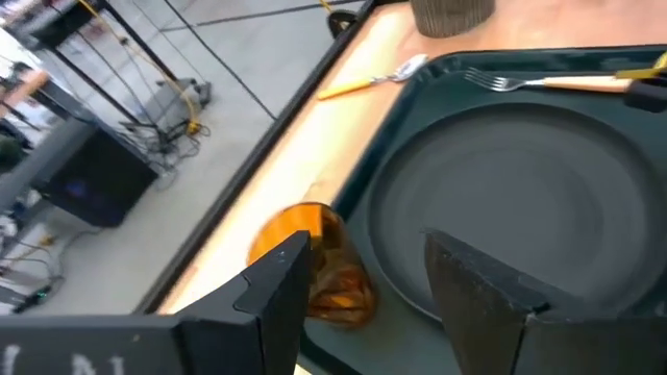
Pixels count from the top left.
The approach-axis offset between the TCP and the fork @ 602,83 is twenty-eight centimetres.
The lateral and vertical move bringing the gripper in line with the fork @ 602,83 is twenty-eight centimetres right and four centimetres up.
